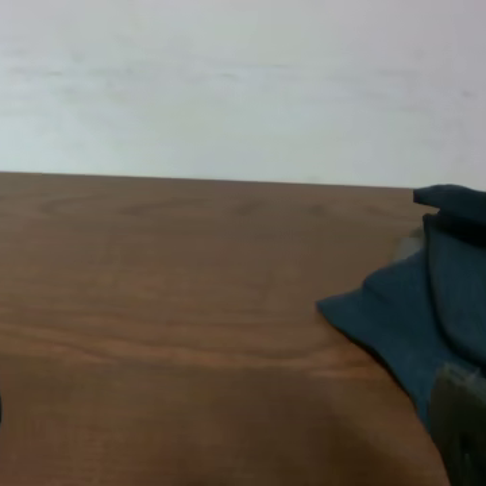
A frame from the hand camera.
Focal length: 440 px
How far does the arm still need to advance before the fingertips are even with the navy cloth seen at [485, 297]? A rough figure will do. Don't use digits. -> Twenty-one centimetres
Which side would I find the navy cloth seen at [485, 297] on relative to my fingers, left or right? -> Right
